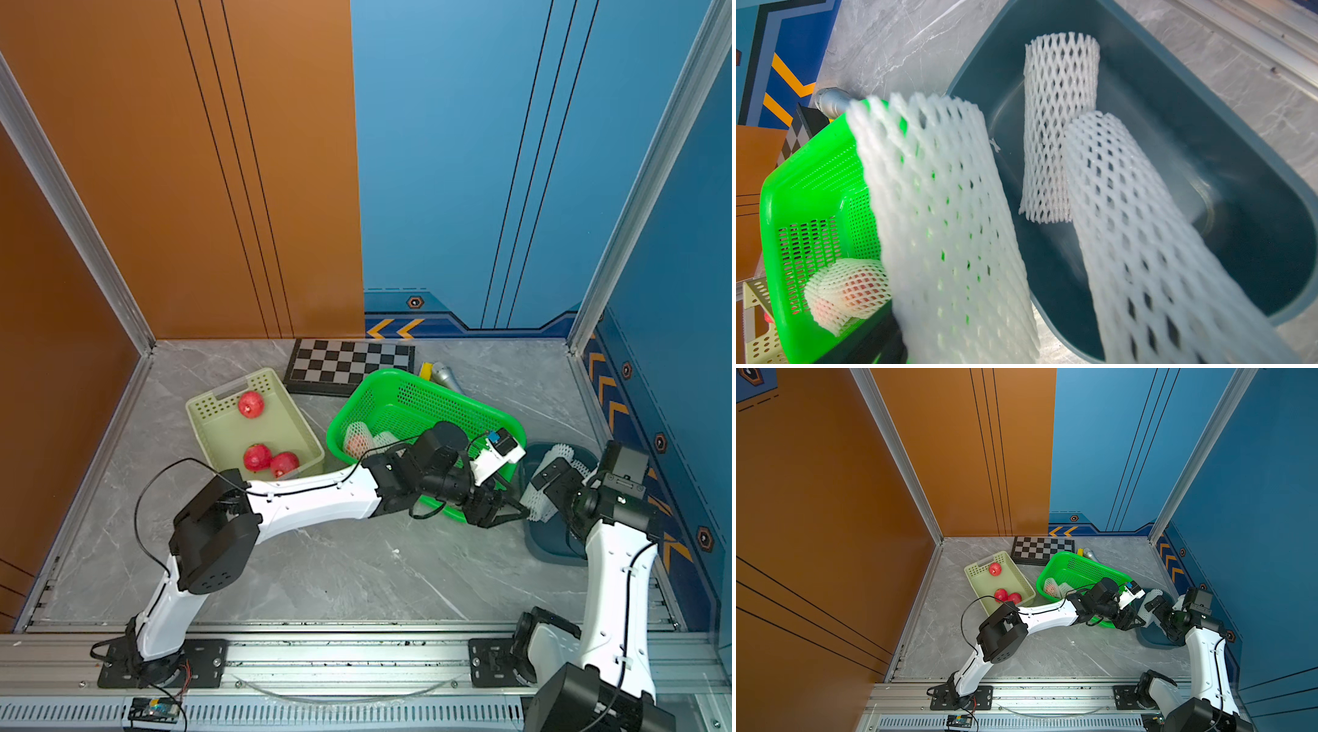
Are the gripper and the blue tub at (1208, 109) aligned to within 5 centimeters? (Y/N)
Answer: N
Quick one: depth of the green basket at (798, 176)? (Unit: cm) A rough figure will do.
Answer: 29 centimeters
How far past the fingertips, in the pointing direction, is the netted apple at (855, 288)? (Unit: cm) A rough figure will do.
Answer: 12 centimeters
The netted apple at (855, 288) sideways from the fingers: how far? (Unit: cm) A rough figure will do.
Answer: Left by 22 centimeters
